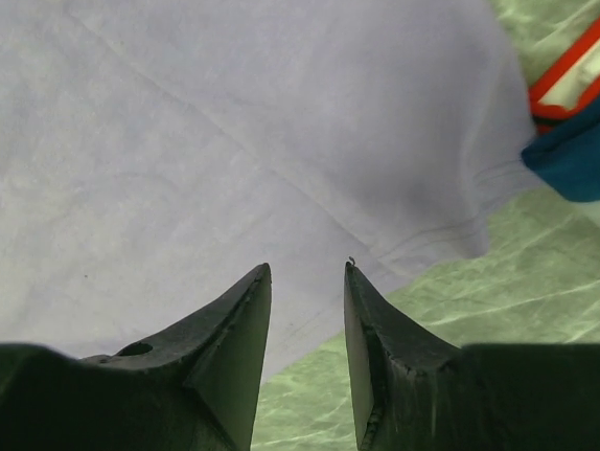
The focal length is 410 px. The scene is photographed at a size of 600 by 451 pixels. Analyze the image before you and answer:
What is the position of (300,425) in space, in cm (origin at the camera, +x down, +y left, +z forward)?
(16.6, -0.1, 34.1)

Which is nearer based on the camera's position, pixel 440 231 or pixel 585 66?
pixel 585 66

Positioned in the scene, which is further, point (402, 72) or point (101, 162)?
point (101, 162)

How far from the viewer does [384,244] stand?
23.2 centimetres

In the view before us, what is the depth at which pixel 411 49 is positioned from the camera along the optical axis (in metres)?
0.171

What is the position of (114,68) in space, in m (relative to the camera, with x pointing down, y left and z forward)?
(-0.065, 0.077, 0.173)

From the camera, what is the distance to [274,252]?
23.3cm

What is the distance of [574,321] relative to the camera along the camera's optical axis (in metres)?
0.280

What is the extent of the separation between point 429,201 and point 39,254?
0.695 feet

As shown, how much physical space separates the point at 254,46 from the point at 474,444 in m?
0.167

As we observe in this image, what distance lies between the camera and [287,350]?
28.3cm

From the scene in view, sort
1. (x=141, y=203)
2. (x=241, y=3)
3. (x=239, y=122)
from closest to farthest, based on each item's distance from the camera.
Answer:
1. (x=241, y=3)
2. (x=239, y=122)
3. (x=141, y=203)

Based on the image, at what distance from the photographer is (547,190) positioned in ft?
0.707

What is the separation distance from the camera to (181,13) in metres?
0.161

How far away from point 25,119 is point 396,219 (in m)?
0.182

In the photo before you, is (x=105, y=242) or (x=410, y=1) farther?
(x=105, y=242)

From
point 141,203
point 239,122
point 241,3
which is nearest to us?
point 241,3

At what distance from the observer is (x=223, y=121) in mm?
187

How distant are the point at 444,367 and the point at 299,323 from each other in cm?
23.4

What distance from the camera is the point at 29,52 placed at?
6.63 inches

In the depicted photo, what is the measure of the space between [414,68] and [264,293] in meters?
0.116

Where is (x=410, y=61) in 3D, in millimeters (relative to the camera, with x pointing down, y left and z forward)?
(-71, -48, 174)

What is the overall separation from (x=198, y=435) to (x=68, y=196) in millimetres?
175
